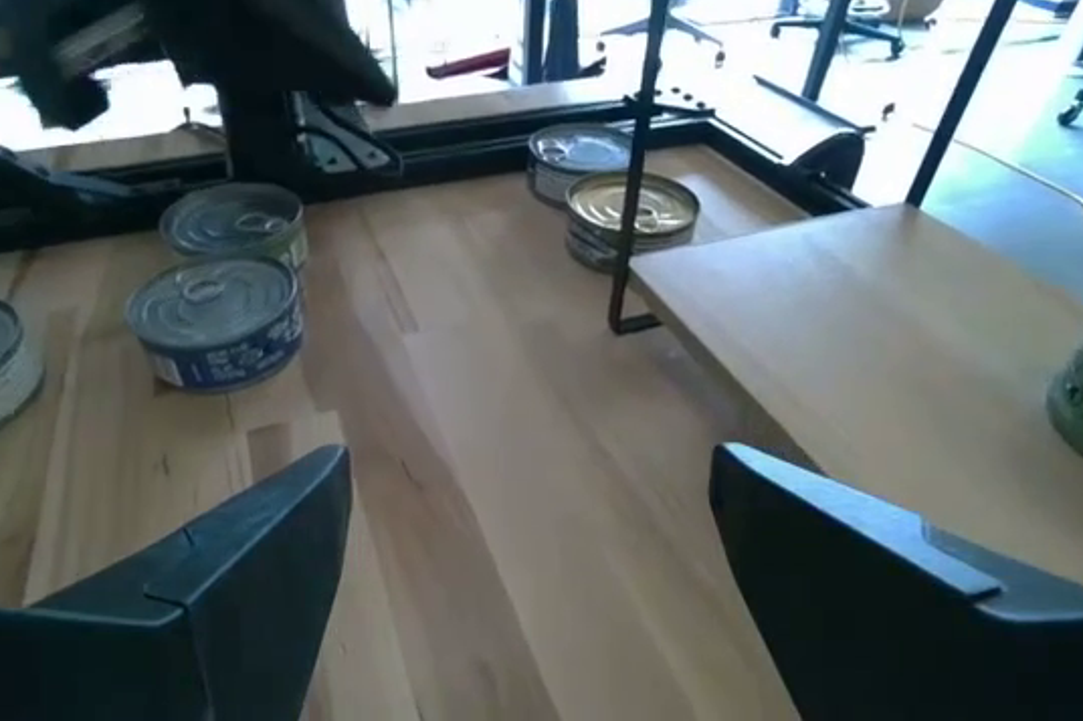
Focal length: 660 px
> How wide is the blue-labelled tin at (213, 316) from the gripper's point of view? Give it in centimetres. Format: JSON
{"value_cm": 7.8}
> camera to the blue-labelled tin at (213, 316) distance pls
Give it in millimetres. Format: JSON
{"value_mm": 334}
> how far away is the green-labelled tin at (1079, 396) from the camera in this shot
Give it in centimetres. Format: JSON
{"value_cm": 24.5}
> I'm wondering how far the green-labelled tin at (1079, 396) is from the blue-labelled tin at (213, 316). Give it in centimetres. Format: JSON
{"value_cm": 37.4}
